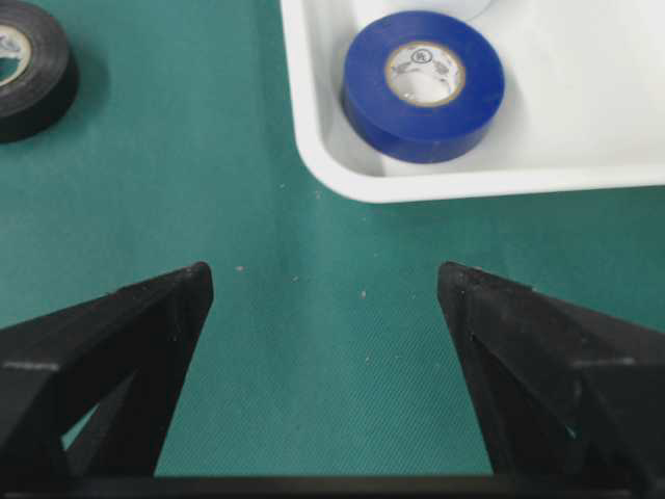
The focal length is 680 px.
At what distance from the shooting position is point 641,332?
0.098m

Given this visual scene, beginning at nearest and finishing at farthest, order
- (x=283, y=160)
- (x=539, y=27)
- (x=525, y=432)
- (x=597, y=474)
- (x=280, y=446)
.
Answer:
1. (x=597, y=474)
2. (x=525, y=432)
3. (x=280, y=446)
4. (x=283, y=160)
5. (x=539, y=27)

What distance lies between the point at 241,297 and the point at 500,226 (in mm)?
121

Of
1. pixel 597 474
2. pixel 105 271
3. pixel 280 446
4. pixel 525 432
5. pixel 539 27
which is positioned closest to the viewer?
pixel 597 474

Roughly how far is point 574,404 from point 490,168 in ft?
0.809

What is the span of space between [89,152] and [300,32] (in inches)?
4.32

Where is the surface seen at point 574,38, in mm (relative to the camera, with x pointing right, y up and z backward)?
(129, 116, -354)

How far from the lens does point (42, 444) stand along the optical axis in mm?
86

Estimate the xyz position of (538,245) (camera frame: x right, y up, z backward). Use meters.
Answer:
(0.095, 0.006, -0.305)

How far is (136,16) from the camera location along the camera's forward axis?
342mm

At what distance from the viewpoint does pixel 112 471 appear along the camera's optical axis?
11.6 cm

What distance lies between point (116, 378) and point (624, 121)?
305mm

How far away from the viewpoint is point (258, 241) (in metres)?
0.295

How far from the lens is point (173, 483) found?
0.260 ft

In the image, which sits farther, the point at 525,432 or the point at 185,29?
the point at 185,29

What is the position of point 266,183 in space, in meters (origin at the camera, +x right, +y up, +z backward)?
(-0.028, 0.035, -0.307)

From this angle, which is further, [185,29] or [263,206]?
[185,29]

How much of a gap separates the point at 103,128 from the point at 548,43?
0.228 m

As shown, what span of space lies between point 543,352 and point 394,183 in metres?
0.174

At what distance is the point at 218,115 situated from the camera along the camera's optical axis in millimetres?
321

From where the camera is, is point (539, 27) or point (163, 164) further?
point (539, 27)

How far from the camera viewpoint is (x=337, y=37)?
34.3 cm

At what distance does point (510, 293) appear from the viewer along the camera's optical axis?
0.121m
